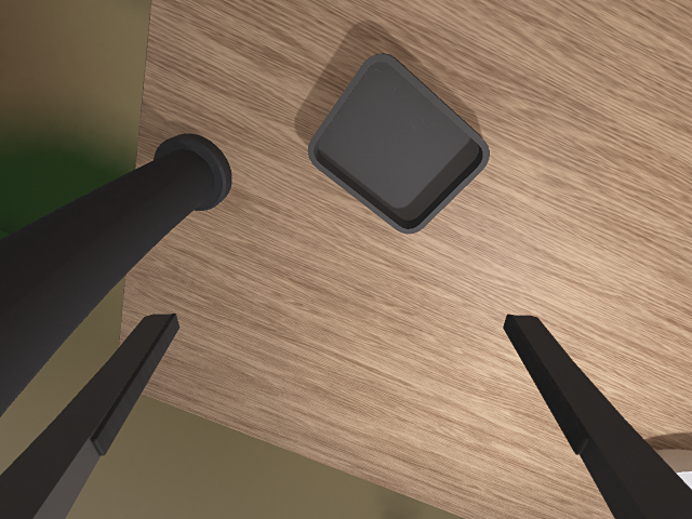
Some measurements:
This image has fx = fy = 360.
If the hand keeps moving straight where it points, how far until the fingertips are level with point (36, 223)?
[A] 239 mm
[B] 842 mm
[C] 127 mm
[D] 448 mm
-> [C] 127 mm
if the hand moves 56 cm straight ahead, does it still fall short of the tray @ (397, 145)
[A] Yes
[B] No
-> [B] No
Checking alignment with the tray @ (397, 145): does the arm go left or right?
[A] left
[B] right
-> [B] right
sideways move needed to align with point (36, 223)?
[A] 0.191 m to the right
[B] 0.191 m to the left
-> [B] 0.191 m to the left
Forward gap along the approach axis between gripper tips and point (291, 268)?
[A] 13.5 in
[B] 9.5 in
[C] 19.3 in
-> [A] 13.5 in
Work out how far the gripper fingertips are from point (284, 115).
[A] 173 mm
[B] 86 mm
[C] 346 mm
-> [C] 346 mm
